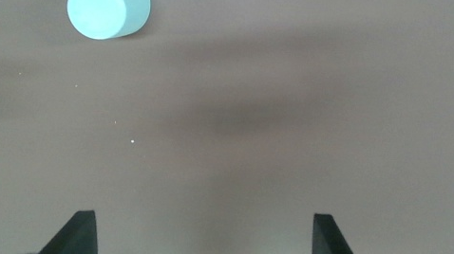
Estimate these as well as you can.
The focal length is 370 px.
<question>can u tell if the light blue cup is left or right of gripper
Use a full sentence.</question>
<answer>To reach the light blue cup, the hand has to go left.</answer>
